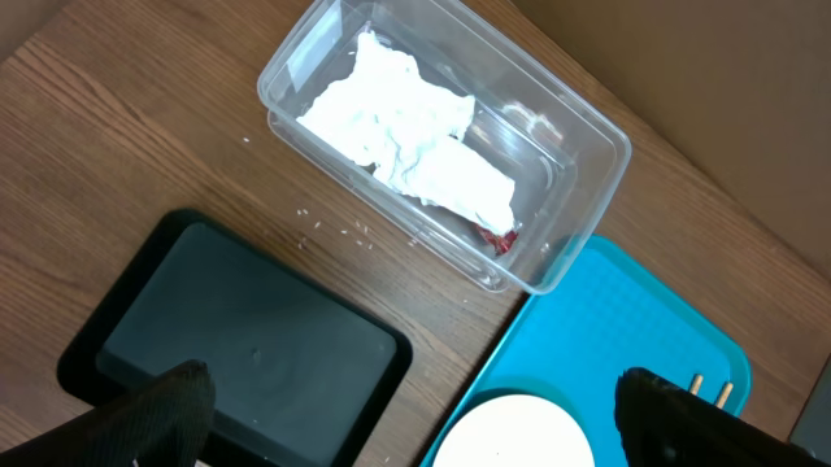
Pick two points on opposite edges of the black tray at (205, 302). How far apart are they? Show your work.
Real span ≈ 28.5 cm
Opposite edges: (112, 289), (364, 440)
Span in pixels = √((364 − 112)² + (440 − 289)²) = 294 px
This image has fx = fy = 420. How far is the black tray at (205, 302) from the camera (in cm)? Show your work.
Distance from the camera = focal length × real span ÷ span in pixels = 420 × 28.5 ÷ 294 = 40.7 cm
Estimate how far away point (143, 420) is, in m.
0.071
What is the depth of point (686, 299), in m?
0.531
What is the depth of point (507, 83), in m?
0.443
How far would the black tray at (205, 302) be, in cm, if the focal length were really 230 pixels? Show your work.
Distance from the camera = focal length × real span ÷ span in pixels = 230 × 28.5 ÷ 294 = 22.3 cm
